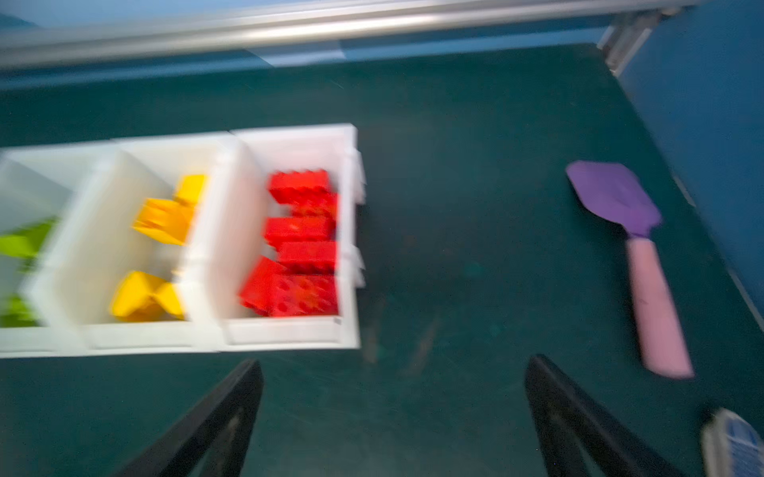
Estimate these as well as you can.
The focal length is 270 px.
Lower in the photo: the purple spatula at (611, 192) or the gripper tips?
The gripper tips.
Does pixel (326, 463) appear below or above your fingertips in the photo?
Below.
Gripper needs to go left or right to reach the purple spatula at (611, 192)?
Right.
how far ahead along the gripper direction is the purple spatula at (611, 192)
189 mm.
